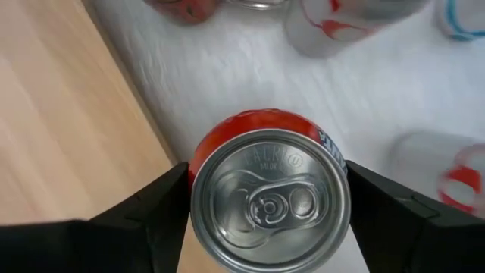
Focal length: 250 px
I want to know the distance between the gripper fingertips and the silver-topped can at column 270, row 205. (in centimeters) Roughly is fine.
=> Around 3 centimeters to the silver-topped can at column 270, row 205.
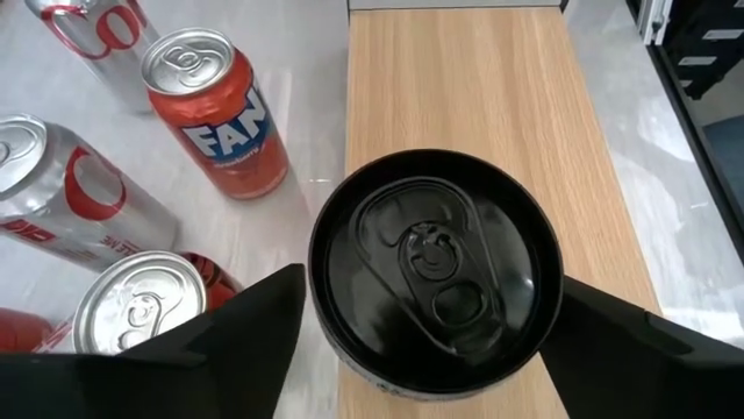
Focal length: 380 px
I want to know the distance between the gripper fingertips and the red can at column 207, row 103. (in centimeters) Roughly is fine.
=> Around 17 centimeters to the red can at column 207, row 103.
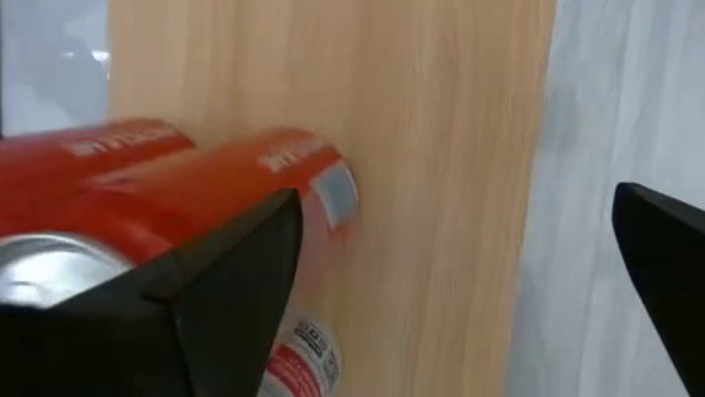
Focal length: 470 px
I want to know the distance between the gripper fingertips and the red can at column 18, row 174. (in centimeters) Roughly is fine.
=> Around 11 centimeters to the red can at column 18, row 174.
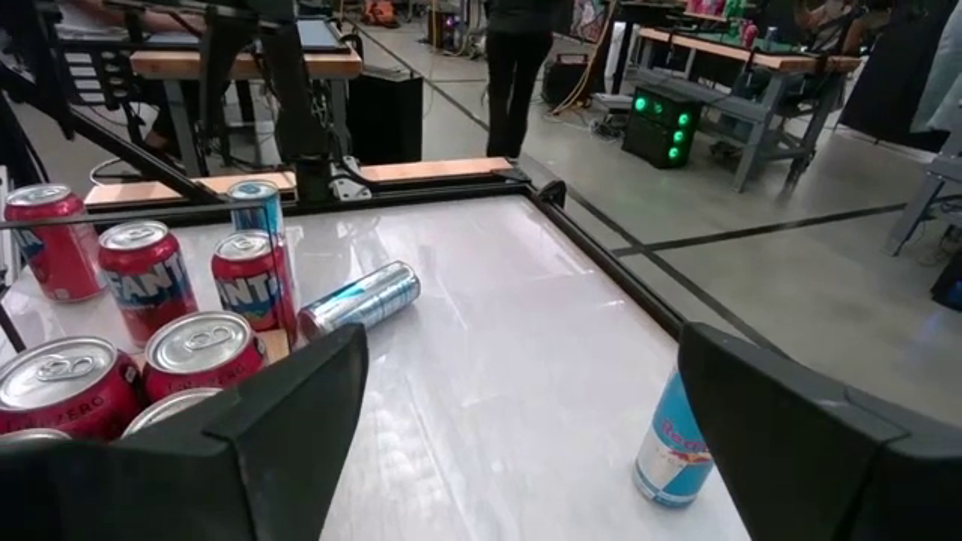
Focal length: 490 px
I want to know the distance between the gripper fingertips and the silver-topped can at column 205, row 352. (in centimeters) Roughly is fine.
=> Around 23 centimeters to the silver-topped can at column 205, row 352.
